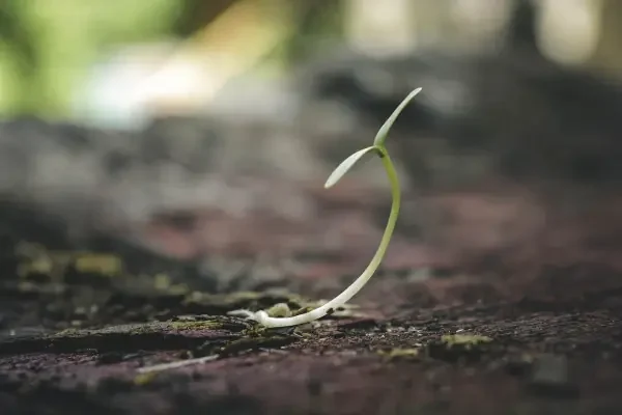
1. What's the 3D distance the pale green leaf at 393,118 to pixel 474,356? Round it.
That's roughly 3 cm.
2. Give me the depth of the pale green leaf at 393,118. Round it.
Estimated at 14 cm.
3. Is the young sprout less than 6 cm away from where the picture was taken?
no
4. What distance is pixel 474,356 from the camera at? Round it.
Roughly 13 cm from the viewpoint.
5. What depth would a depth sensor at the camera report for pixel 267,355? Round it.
13 cm from the camera.
